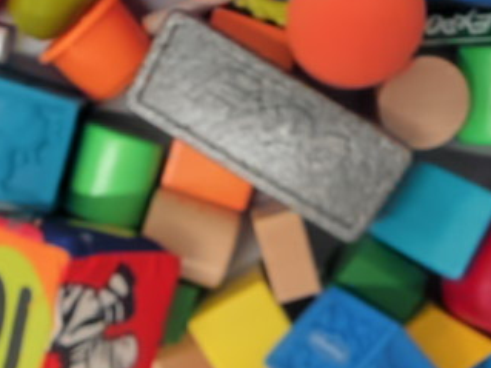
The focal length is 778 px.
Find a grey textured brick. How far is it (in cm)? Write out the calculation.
Position in the image: (268, 124)
Edges: (147, 54), (387, 200)
Apparent size = sqrt((387 - 147)^2 + (200 - 54)^2) = 281 px
Real size ≈ 12.7 cm
Depth = focal length * real size / apparent size = 778 * 12.7 / 281 = 35.2 cm
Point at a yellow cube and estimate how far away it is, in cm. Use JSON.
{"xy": [237, 328], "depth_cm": 39.4}
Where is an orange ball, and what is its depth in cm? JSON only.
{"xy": [356, 17], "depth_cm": 32.7}
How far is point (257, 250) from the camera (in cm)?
42.4
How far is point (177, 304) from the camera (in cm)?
40.3
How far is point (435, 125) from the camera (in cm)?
36.7
